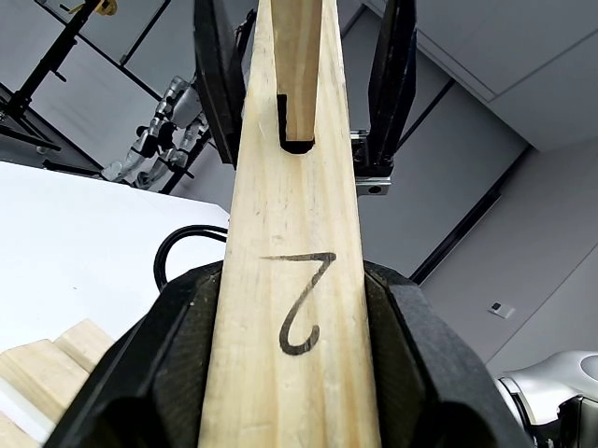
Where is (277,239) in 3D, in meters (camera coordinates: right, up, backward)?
(-0.007, 0.002, -0.087)

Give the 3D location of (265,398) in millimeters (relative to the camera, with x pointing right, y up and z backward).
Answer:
(-8, -36, -67)

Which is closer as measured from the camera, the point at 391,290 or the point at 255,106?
the point at 391,290

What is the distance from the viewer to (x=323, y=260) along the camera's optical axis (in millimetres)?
84

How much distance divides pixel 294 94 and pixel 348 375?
0.268 ft

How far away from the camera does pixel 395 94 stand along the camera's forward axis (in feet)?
0.368

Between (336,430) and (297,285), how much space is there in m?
0.036

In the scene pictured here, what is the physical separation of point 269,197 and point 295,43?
44mm

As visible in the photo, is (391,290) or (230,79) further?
(230,79)

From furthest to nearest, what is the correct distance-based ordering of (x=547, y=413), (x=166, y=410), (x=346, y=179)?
(x=547, y=413)
(x=346, y=179)
(x=166, y=410)

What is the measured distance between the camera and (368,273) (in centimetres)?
8.4

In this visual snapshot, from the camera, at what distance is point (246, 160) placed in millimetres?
99

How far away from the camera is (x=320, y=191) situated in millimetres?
95

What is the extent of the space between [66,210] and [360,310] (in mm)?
573

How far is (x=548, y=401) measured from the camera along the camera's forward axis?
0.217 meters

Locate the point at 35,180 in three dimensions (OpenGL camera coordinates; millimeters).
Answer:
(-449, 110, -479)

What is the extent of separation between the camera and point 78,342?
0.278 meters

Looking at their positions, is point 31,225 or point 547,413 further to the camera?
point 31,225

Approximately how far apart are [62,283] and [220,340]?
38.0 cm

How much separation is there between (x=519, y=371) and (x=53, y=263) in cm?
52.8

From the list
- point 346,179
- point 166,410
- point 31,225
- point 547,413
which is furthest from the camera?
point 31,225

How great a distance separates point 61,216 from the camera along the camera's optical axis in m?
0.452

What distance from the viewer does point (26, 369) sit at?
21.5 cm
